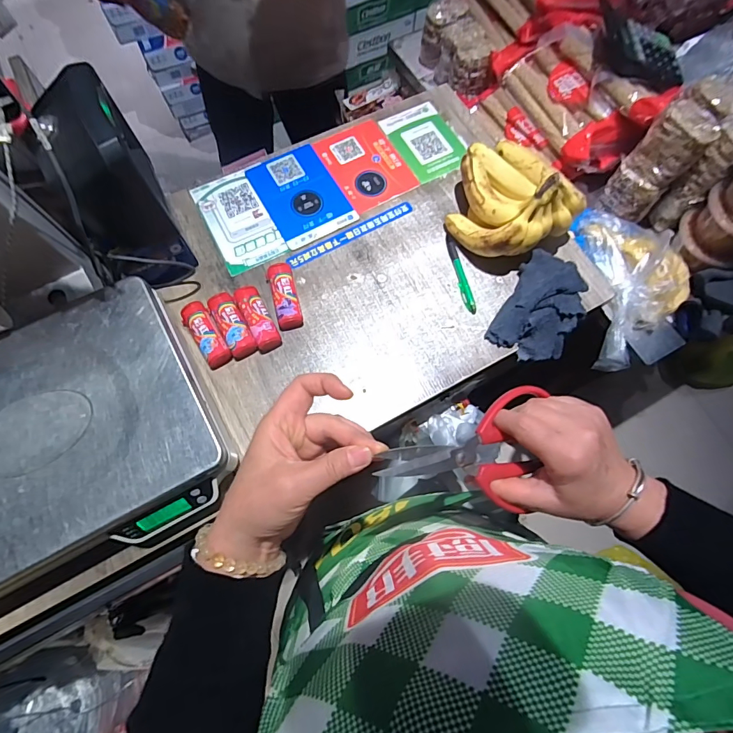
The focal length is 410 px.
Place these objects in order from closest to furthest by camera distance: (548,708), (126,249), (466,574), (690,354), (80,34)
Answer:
(548,708)
(466,574)
(126,249)
(690,354)
(80,34)

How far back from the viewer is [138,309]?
1.605ft

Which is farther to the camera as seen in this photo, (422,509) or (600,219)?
(600,219)

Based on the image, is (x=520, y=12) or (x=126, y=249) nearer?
(x=126, y=249)

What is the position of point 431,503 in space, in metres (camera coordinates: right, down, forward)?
(0.072, 0.152, 0.456)

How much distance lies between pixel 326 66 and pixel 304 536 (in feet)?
3.410

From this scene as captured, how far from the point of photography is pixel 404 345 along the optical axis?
0.591 m

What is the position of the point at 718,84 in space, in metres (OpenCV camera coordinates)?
(0.516, -0.413, 0.604)

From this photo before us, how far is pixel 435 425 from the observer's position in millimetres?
653

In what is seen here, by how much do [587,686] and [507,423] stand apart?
0.589ft

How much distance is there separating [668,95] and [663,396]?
4.038 feet

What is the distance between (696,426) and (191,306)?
176.5cm

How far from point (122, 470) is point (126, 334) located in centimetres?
15.4

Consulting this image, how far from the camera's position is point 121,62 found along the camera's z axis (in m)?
1.972

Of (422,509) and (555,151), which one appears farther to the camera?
(555,151)

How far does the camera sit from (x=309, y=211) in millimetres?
655

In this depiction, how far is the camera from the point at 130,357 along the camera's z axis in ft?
1.549

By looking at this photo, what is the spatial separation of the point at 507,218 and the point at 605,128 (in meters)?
0.304

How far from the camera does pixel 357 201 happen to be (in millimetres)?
663

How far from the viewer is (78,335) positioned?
478 mm

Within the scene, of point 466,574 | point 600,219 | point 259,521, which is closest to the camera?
point 466,574

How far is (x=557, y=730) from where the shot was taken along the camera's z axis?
0.504ft

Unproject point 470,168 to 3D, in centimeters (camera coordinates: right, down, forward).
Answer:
(15.4, -29.3, 61.0)
